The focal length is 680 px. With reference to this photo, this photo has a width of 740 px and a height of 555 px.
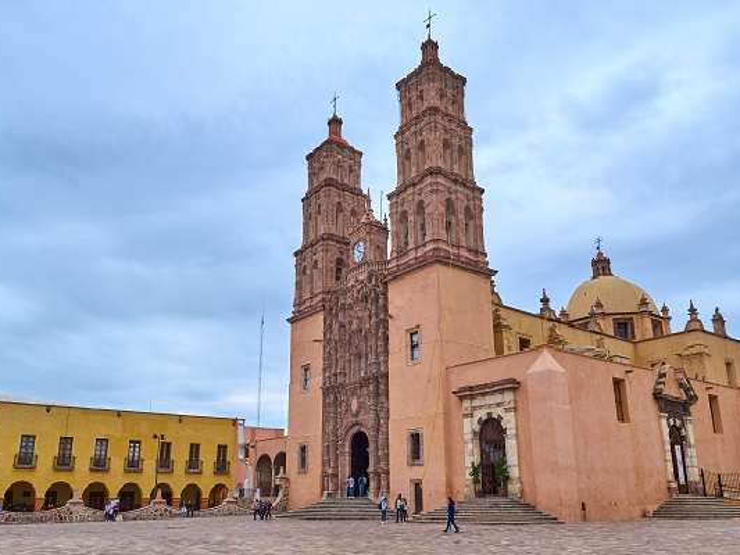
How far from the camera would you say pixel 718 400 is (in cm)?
3343

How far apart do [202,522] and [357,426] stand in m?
8.29

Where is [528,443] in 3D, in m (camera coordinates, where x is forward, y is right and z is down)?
(24.40, 5.63, 5.90)

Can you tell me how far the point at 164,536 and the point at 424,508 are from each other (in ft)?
36.2

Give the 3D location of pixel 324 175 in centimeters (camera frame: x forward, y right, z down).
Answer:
(4017, -269, -599)

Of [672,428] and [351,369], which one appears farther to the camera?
[351,369]

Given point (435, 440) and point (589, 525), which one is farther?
point (435, 440)

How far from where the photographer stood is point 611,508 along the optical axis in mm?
24704

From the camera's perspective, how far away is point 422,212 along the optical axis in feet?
104

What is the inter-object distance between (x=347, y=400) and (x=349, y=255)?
830 cm

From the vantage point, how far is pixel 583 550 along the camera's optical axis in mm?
14345

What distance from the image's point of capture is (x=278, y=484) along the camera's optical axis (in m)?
37.8

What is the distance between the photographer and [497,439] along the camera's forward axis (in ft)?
85.1

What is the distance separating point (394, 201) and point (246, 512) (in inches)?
700

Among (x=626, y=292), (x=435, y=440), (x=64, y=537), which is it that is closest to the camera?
(x=64, y=537)

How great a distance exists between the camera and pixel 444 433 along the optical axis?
27.6 meters

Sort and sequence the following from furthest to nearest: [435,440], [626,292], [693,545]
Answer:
1. [626,292]
2. [435,440]
3. [693,545]

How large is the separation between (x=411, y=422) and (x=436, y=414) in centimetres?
152

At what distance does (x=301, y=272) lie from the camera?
131 ft

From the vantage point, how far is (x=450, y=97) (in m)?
34.1

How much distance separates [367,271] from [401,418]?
8.17 m

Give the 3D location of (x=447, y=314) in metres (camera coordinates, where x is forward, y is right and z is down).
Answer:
(28.88, 3.28, 1.55)

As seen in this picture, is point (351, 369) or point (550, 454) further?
point (351, 369)
